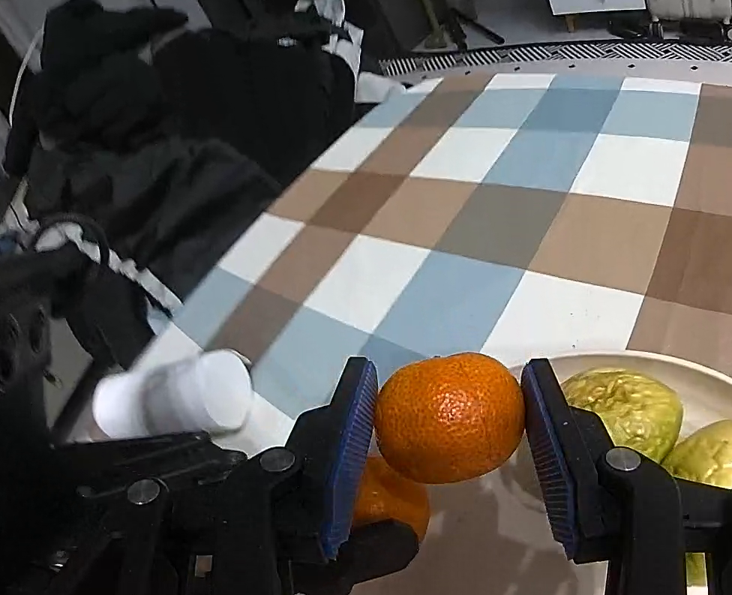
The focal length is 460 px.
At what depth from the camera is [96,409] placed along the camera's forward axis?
301 millimetres

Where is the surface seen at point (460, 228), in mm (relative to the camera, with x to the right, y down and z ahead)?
(61, -45, 295)

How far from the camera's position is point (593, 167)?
27.0 cm

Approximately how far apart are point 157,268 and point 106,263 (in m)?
0.103

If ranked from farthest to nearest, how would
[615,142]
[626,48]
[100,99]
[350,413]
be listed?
[626,48]
[100,99]
[615,142]
[350,413]

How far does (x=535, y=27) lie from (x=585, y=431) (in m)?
2.194

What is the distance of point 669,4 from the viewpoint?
4.013 feet

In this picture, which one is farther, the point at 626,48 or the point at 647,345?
the point at 626,48

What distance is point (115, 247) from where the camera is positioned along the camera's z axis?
63.1cm

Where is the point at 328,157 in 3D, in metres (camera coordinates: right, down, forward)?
(-0.041, -0.141, 0.457)

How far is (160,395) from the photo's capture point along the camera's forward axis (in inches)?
10.92

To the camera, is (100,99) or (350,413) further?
(100,99)

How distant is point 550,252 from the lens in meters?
0.246

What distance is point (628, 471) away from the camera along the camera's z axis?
66 millimetres

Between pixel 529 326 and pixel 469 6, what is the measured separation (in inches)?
97.04

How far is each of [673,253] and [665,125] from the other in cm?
12.6

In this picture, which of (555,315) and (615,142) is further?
(615,142)

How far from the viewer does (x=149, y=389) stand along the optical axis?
28.4cm

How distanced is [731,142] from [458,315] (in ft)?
0.717

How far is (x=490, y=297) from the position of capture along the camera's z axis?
24.8 centimetres

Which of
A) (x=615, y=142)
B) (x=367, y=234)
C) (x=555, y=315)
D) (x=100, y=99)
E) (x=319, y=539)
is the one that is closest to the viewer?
(x=319, y=539)

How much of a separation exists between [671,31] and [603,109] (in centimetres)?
168.1

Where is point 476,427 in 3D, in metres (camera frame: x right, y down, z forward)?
(0.026, 0.031, 0.106)
